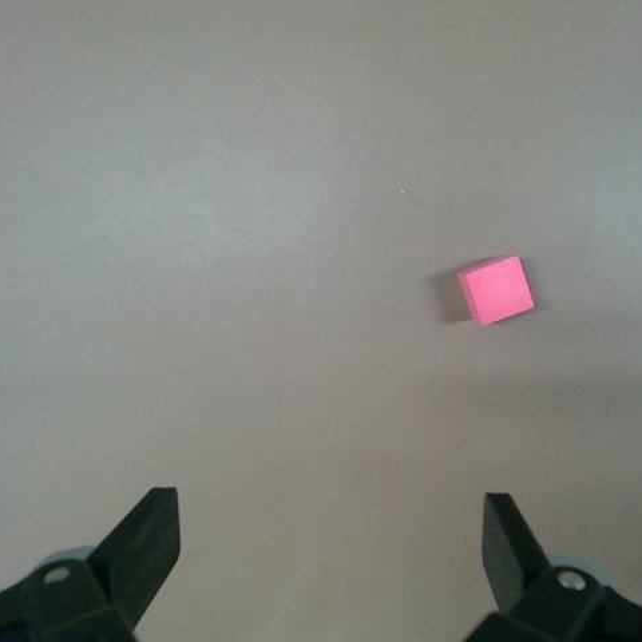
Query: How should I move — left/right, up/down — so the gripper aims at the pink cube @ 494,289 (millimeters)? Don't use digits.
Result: right: one hundred fifty millimetres and up: sixty-seven millimetres
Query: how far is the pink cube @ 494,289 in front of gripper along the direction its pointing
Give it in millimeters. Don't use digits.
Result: four hundred one millimetres
